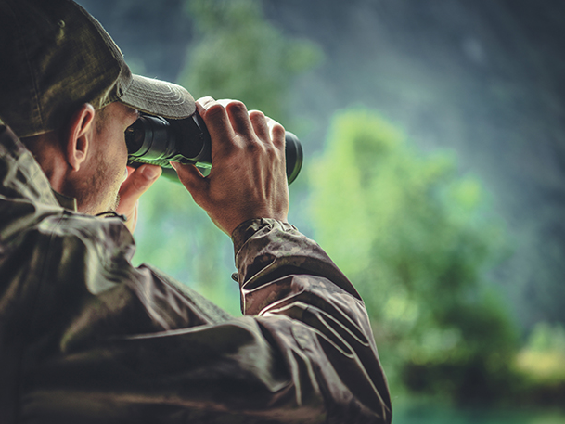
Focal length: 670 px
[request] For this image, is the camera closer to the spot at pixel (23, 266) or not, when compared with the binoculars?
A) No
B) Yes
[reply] B)
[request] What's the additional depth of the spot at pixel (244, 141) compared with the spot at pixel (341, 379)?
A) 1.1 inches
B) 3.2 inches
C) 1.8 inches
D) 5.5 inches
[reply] D)
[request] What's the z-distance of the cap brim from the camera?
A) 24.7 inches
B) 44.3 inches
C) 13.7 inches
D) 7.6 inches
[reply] A)
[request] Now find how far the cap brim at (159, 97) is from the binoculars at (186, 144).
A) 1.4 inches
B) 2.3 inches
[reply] B)
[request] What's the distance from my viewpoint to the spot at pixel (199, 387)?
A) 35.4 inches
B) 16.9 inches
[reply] B)
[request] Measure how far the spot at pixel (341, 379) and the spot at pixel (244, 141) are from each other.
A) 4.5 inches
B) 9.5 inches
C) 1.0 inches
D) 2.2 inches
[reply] B)
